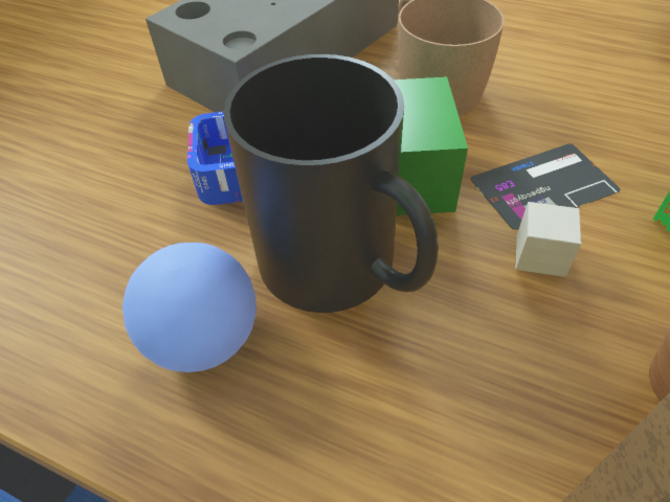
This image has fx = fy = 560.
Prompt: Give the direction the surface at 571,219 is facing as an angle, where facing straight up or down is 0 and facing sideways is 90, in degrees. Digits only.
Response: 0

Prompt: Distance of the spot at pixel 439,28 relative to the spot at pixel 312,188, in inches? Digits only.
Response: 10.5

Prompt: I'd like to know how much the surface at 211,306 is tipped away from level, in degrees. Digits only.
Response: 48

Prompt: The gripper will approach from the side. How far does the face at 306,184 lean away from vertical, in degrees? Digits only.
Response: 0

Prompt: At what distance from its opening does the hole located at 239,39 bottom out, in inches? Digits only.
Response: 0.2

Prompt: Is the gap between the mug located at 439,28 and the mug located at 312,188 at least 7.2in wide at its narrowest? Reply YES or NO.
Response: NO

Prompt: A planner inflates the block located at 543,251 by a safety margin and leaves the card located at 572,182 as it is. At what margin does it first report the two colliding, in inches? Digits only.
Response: 0.2

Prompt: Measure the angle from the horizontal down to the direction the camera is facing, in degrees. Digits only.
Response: 51

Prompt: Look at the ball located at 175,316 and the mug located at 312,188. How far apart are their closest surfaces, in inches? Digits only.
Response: 0.5

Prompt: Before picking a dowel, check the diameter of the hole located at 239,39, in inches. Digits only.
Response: 1.0

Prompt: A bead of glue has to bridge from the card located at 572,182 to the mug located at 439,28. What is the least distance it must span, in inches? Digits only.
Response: 2.4

